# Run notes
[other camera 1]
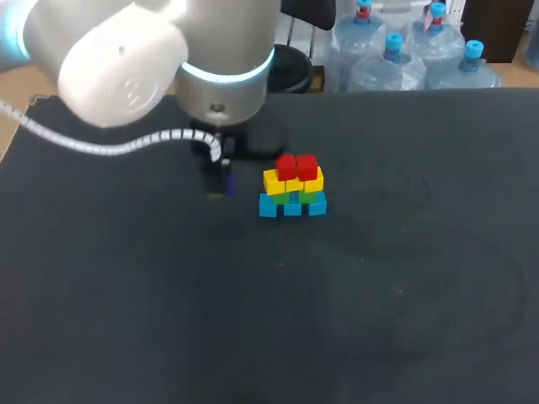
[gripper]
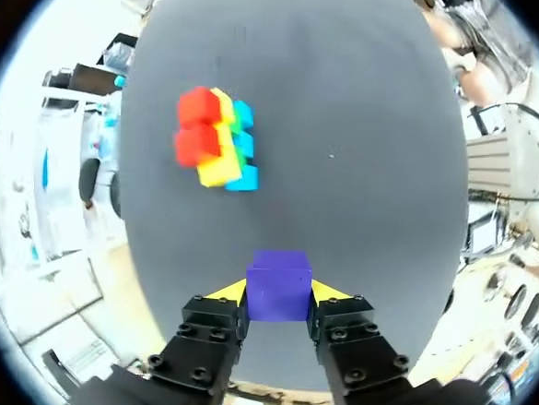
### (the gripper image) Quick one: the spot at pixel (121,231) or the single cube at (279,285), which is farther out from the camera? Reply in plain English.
I'd go with the spot at pixel (121,231).

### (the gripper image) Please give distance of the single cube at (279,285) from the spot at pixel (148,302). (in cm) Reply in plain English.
49.4 cm or so.

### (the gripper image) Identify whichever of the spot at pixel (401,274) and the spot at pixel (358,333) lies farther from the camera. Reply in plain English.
I'd go with the spot at pixel (401,274).

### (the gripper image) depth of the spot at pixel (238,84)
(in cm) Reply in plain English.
It's roughly 25.1 cm from the lens.

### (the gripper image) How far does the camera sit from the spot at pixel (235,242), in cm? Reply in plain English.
About 28.5 cm.

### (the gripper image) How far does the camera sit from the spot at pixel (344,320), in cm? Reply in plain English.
Looks like 6.9 cm.

